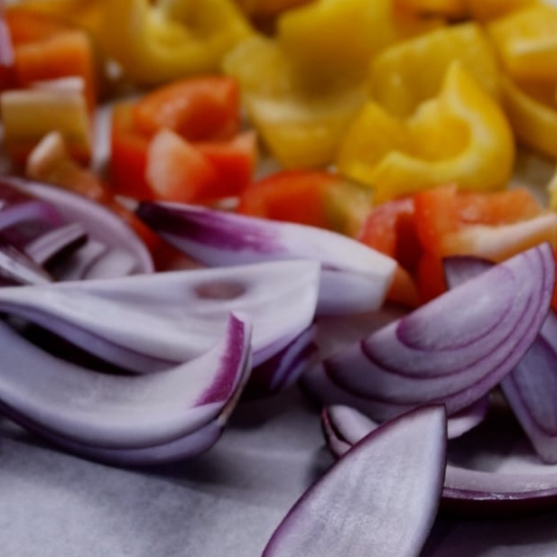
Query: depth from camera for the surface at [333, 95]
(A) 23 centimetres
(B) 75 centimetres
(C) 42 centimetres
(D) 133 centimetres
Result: C
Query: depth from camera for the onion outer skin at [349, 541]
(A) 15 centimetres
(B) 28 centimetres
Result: B
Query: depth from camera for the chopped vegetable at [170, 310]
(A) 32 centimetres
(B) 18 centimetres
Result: A
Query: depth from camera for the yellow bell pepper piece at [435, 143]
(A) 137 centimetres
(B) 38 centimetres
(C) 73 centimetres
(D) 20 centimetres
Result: B
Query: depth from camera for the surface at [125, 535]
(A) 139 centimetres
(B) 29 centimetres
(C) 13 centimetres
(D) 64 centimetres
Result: B
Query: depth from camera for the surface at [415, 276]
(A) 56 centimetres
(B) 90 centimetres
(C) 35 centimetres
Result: C
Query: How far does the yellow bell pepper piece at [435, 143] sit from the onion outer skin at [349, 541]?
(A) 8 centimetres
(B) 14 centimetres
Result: B
